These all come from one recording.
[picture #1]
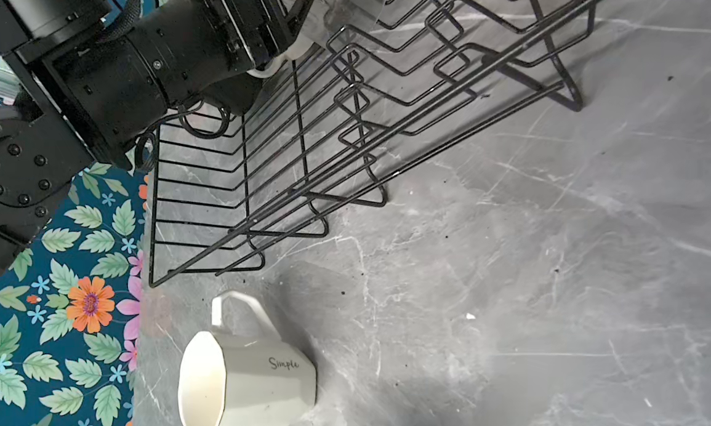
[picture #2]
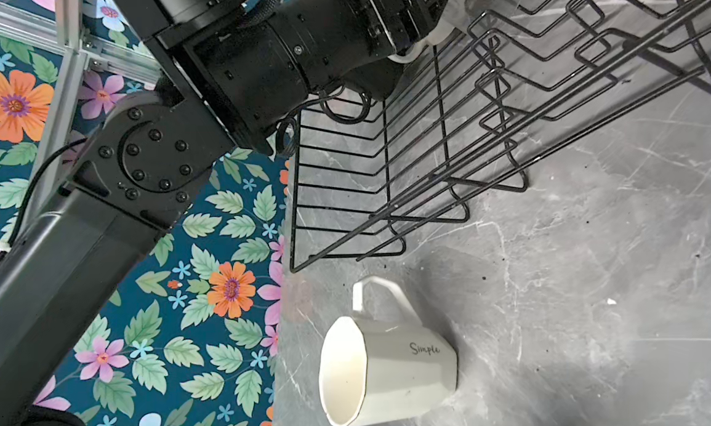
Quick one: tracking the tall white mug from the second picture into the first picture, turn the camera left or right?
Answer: left
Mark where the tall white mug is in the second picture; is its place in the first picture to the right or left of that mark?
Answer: left
